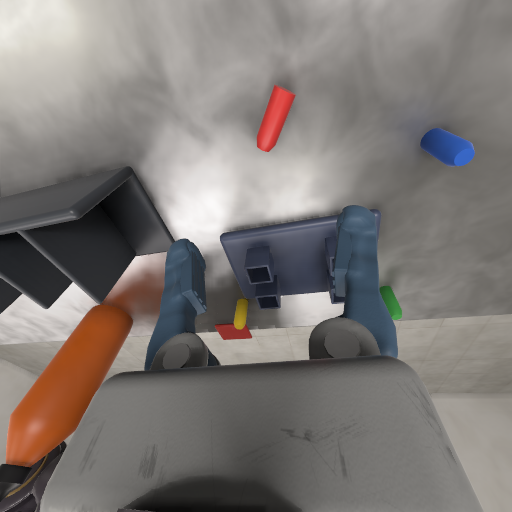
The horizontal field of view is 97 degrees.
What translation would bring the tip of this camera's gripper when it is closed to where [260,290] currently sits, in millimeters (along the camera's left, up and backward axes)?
(-1, -52, -160)

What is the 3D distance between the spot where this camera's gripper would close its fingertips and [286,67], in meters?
0.142

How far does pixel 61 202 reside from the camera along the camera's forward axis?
18.1cm

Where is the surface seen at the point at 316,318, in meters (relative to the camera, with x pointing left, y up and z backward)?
(-0.101, -0.105, -0.379)

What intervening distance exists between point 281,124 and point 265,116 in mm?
14

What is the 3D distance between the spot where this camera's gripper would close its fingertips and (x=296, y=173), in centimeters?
12.7

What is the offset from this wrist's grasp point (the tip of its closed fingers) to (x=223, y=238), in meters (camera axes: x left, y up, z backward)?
(0.043, 0.011, -0.144)

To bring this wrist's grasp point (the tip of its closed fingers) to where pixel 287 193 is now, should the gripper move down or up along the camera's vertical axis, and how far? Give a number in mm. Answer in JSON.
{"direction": "up", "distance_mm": 56}

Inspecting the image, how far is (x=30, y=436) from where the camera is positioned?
0.273 meters

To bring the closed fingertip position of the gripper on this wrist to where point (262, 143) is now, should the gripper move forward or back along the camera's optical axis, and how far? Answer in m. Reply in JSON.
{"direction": "forward", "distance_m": 0.068}

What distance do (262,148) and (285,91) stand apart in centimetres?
4.3

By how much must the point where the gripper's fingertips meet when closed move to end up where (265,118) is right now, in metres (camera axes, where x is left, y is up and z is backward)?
(-0.003, 0.100, -0.058)

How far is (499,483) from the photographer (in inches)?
80.31

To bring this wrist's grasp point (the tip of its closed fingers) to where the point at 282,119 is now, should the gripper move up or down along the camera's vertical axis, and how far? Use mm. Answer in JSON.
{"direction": "up", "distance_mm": 98}

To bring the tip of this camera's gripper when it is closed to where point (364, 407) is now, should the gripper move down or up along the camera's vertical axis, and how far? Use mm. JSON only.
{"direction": "down", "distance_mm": 34}

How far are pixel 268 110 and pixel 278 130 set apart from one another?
0.053 feet

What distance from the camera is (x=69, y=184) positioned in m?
0.226

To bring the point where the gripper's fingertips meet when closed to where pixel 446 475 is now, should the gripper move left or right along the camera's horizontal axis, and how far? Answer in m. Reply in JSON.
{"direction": "right", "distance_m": 0.021}

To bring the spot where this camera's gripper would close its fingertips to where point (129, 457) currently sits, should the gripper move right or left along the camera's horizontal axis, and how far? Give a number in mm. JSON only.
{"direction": "left", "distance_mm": 28}

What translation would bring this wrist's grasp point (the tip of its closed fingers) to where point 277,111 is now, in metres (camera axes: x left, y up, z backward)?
(-0.012, 0.102, -0.051)
